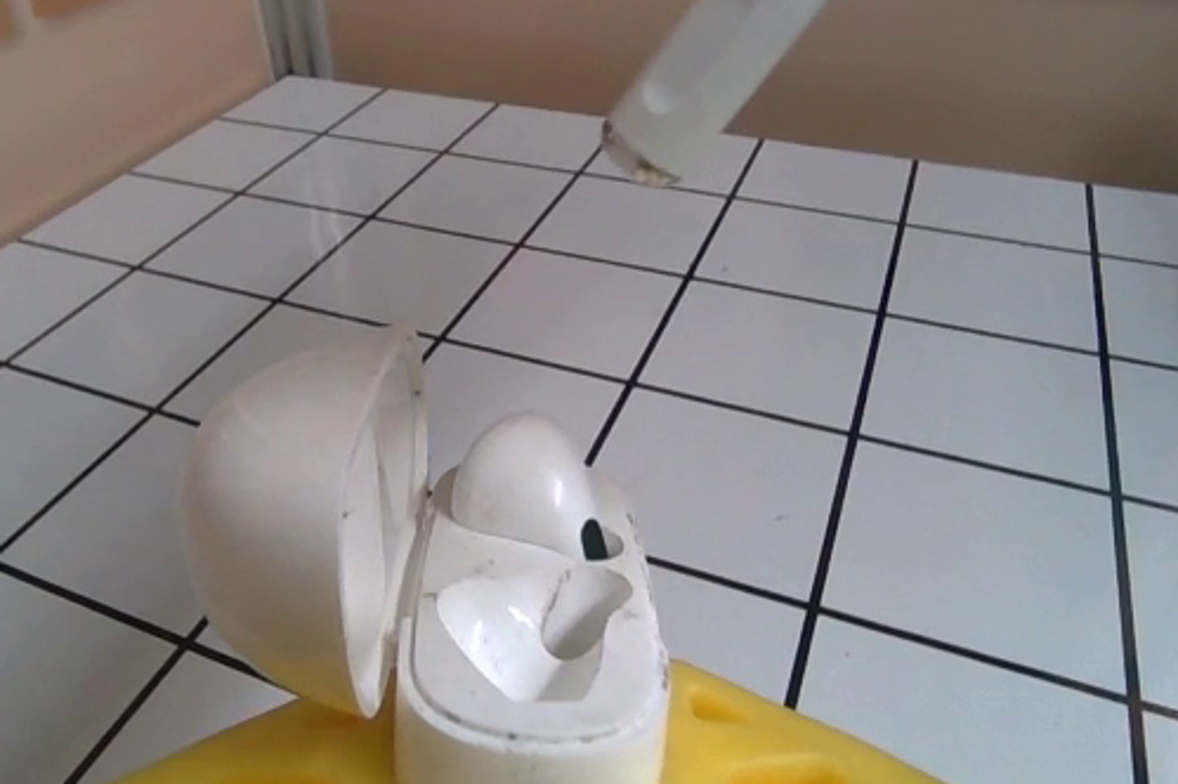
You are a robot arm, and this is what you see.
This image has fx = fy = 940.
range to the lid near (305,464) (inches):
2.7
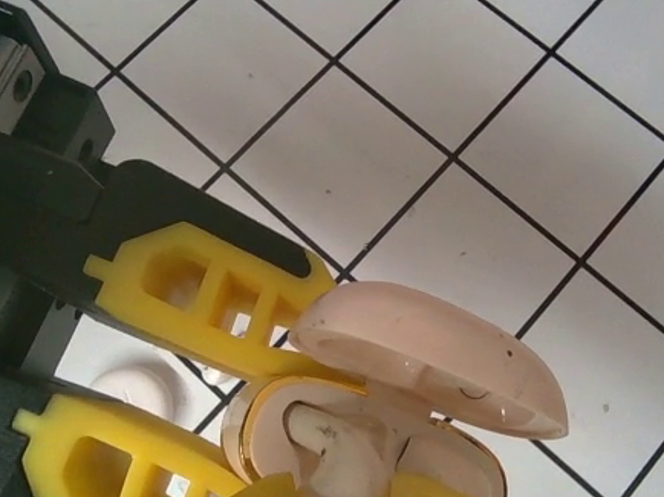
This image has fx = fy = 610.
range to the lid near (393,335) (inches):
3.7
